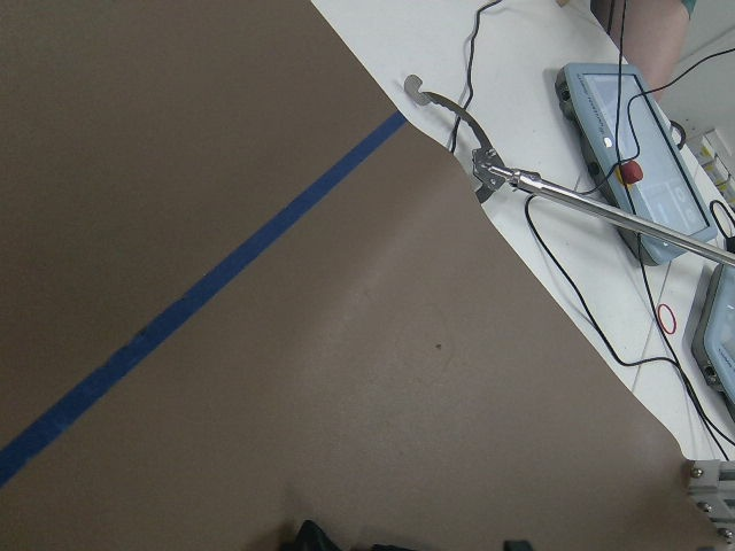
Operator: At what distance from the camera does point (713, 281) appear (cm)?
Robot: 79.7
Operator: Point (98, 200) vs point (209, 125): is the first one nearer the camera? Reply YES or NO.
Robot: YES.
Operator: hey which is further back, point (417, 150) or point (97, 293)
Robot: point (417, 150)
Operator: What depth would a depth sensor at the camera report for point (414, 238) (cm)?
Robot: 34.8
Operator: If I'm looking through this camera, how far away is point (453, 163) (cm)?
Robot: 39.0
